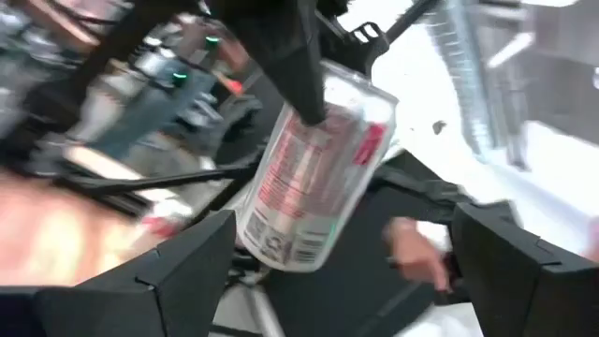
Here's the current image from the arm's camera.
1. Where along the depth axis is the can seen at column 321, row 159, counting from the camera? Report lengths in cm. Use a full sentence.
The distance between the lens and the can seen at column 321, row 159 is 15.6 centimeters.
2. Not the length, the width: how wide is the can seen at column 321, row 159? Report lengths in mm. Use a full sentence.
The true width of the can seen at column 321, row 159 is 59 millimeters.
